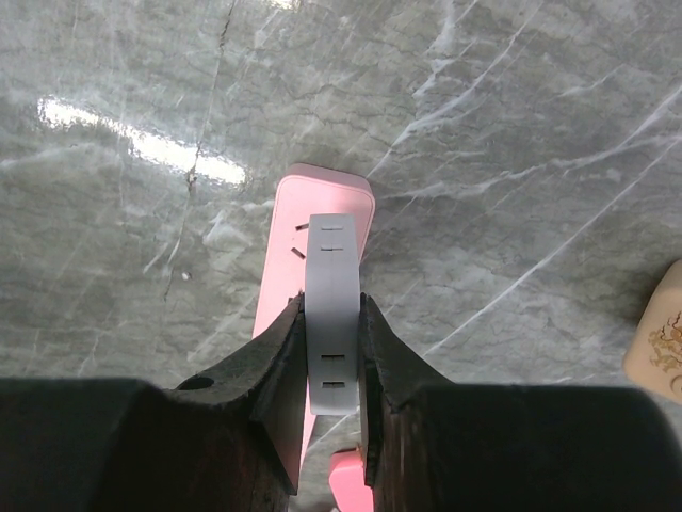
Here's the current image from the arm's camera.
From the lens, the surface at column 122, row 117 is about 0.194 meters away.
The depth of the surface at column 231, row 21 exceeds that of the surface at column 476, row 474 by 0.147 meters.
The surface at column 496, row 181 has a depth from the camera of 0.211 meters.
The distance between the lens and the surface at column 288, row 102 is 0.192 meters.
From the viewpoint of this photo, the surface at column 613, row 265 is 0.233 meters away.
